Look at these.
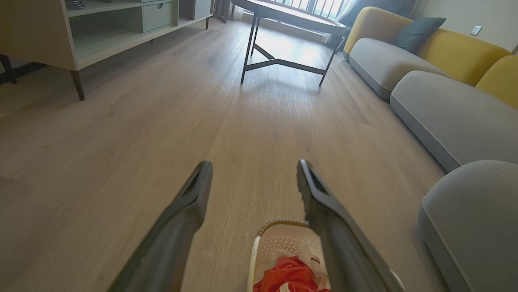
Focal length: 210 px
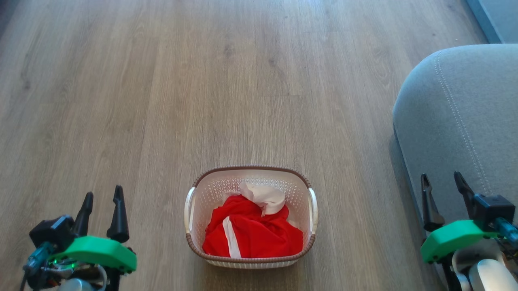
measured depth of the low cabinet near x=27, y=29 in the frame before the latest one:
711 millimeters
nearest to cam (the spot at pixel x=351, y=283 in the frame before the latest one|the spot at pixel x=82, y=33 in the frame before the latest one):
the spot at pixel x=351, y=283 in the frame before the latest one
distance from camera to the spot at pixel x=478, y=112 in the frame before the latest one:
971 millimeters
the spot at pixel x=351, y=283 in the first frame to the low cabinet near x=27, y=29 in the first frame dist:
1171 millimeters
